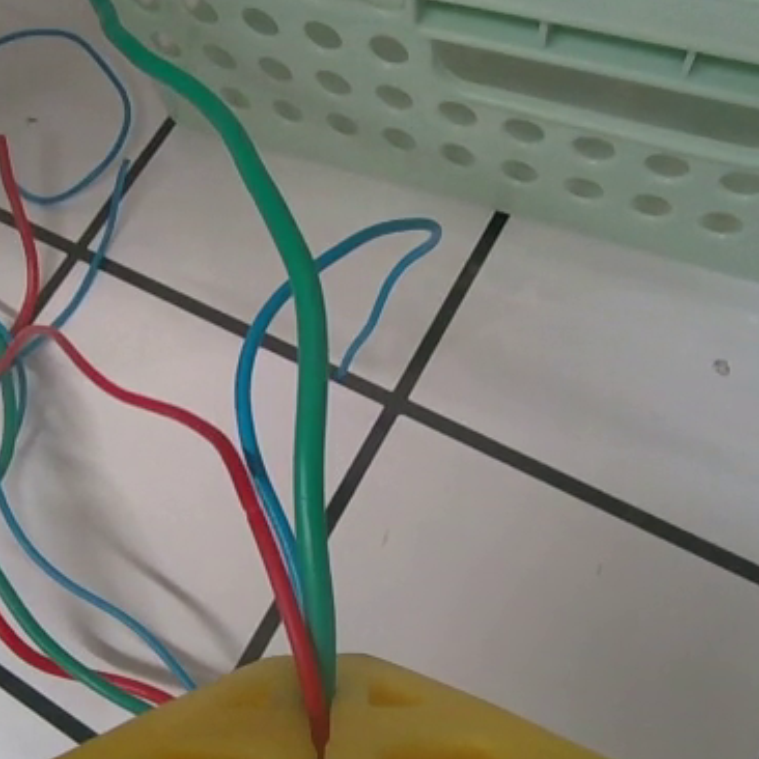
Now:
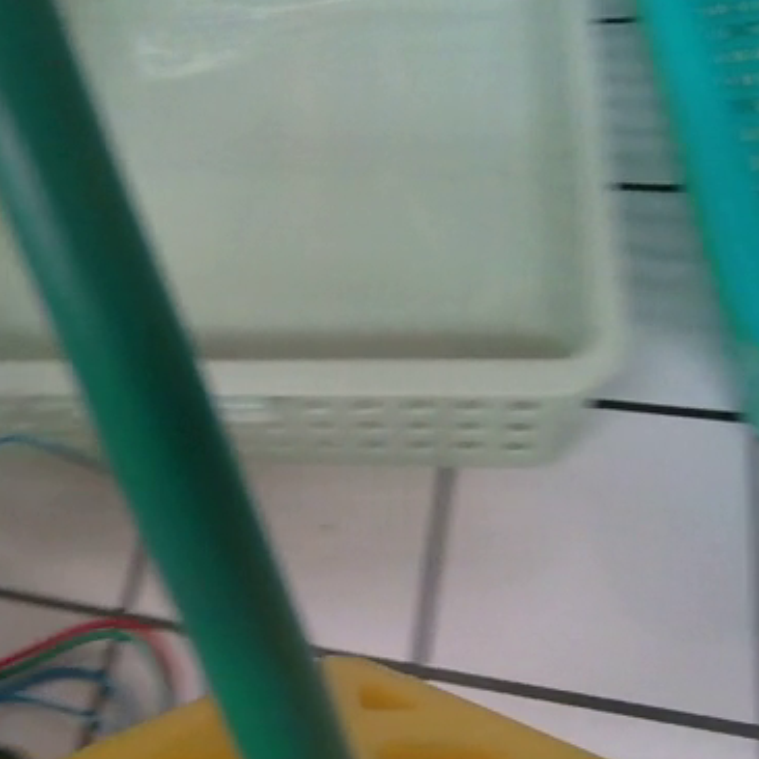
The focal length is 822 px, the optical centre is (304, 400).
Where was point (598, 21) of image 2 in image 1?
out of view
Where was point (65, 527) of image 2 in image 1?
[336, 263]
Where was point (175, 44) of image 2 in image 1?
out of view
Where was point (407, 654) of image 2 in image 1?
out of view
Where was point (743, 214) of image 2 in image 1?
out of view
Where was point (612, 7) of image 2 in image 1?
out of view
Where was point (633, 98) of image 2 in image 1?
out of view
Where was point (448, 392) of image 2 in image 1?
out of view
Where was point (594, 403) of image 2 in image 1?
out of view
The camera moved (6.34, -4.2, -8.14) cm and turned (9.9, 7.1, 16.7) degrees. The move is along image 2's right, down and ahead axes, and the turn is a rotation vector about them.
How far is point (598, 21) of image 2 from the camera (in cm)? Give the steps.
Match in image 1: out of view, so can't triangulate
Depth by eye: about 37.1 cm
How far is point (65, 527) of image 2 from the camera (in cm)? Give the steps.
Match in image 1: (336, 263)
Lens distortion: small
Without the rotation = (336, 263) rotated by (-9.9, -7.1, -16.7) degrees = (215, 416)
Shift in x = 215 - 65 = 150 px
Pixels from centre = 215 - 304 = -89 px
Depth = (focal length * move right - pixels from centre * move ahead) / shift = (822 * 6.34 - (-89) * (-8.14)) / 150 = (5211.48 - 724.46) / 150 = 4487.02 / 150 = 29.9 cm
